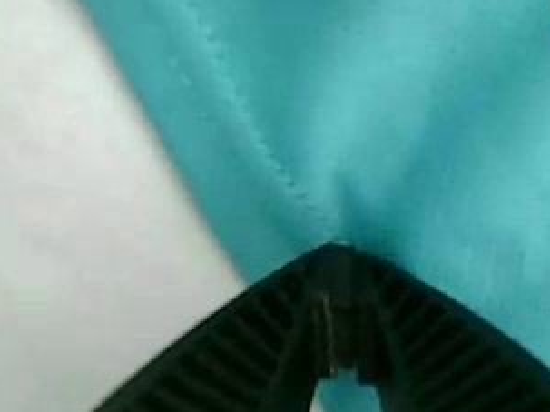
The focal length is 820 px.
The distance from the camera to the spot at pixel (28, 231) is 13.4 centimeters.
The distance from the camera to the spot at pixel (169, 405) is 9.1 centimeters.
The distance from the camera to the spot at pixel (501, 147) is 10.6 centimeters.
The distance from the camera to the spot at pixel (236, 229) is 12.2 centimeters.
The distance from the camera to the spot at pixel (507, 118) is 10.5 centimeters.
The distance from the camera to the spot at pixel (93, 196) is 13.0 centimeters.
